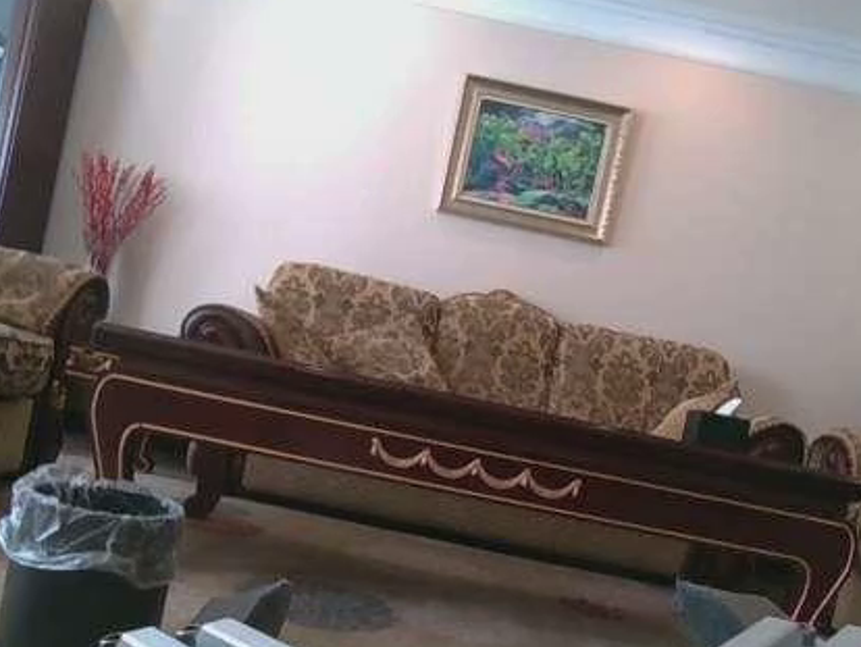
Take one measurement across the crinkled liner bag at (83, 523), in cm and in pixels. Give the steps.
Physical size ≈ 21.8 cm
Opposite edges: (10, 510), (178, 540)
Size in pixels = √((178 − 10)² + (540 − 510)²) = 171 px
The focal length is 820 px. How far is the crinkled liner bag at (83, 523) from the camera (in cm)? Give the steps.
Distance from the camera = focal length × physical size / size in pixels = 820 × 21.8 / 171 = 104.5 cm
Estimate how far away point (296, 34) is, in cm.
378.2
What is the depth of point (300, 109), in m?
3.787
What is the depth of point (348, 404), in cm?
172.3
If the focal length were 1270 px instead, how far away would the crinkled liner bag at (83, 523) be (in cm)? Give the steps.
Distance from the camera = focal length × physical size / size in pixels = 1270 × 21.8 / 171 = 161.9 cm
